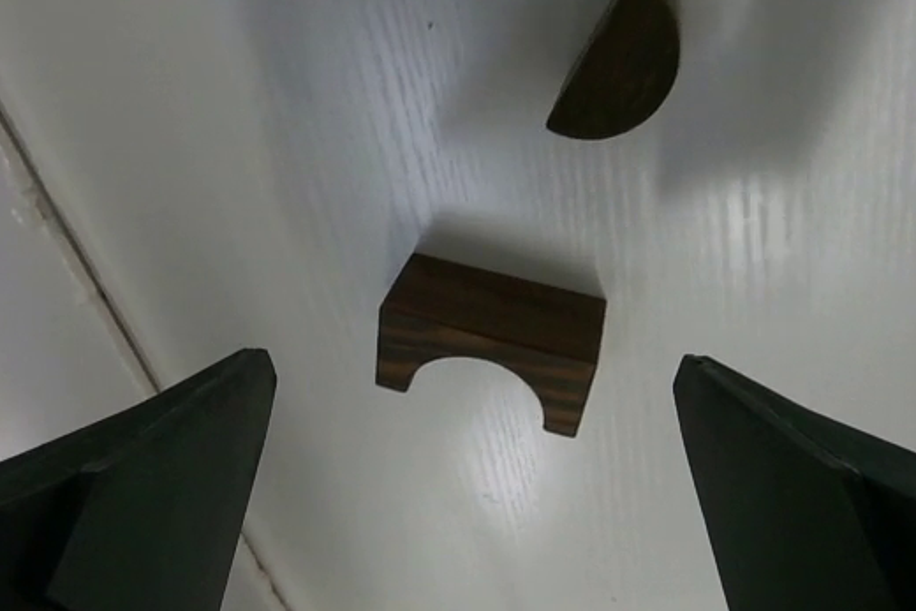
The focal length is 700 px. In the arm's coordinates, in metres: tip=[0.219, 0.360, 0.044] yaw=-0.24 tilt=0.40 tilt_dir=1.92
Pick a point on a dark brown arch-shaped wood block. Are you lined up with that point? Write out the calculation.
Dark brown arch-shaped wood block: at (446, 310)
Spot straight below the gripper: (515, 244)
Error right in the picture ≈ -0.015 m
Error up in the picture ≈ -0.012 m
Picture right, in the arm's axes = (cos(yaw), sin(yaw)) = (cos(-0.24), sin(-0.24)) = (0.971, -0.238)
Picture up, in the arm's axes = (-sin(yaw), cos(yaw)) = (0.238, 0.971)
Move = error right * picture right + error up * picture up = -0.015 * (0.971, -0.238) + (-0.012) * (0.238, 0.971) = (-0.017, -0.008) m
Target = tip + move = (0.219, 0.360) + (-0.017, -0.008) = (0.202, 0.352) m
Length of the move = sqrt((-0.017)^2 + (-0.008)^2) = 0.019 m
Lined up (within 0.02 m)? 0.019 < 0.02, so yes
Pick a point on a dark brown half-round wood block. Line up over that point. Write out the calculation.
Dark brown half-round wood block: at (622, 74)
Spot straight below the gripper: (515, 244)
Error right in the picture ≈ 0.026 m
Error up in the picture ≈ 0.057 m
Picture right, in the arm's axes = (cos(yaw), sin(yaw)) = (cos(-0.24), sin(-0.24)) = (0.971, -0.238)
Picture up, in the arm's axes = (-sin(yaw), cos(yaw)) = (0.238, 0.971)
Move = error right * picture right + error up * picture up = 0.026 * (0.971, -0.238) + 0.057 * (0.238, 0.971) = (0.039, 0.049) m
Target = tip + move = (0.219, 0.360) + (0.039, 0.049) = (0.258, 0.409) m
Length of the move = sqrt(0.039^2 + 0.049^2) = 0.063 m
Lined up to begin with (within 0.02 m)? 0.063 >= 0.02, so no
